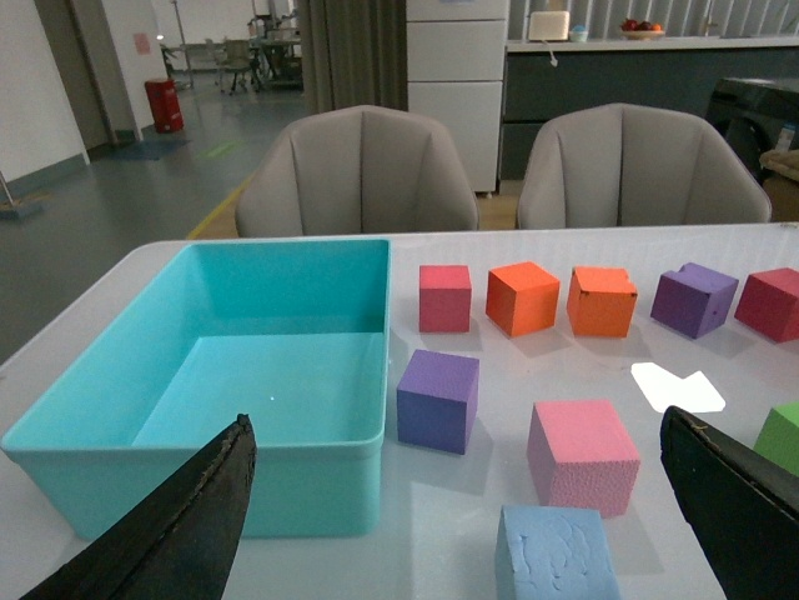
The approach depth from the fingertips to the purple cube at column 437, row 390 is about 23.4 centimetres.
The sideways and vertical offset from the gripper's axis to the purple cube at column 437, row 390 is 2.2 centimetres right and 18.7 centimetres down.
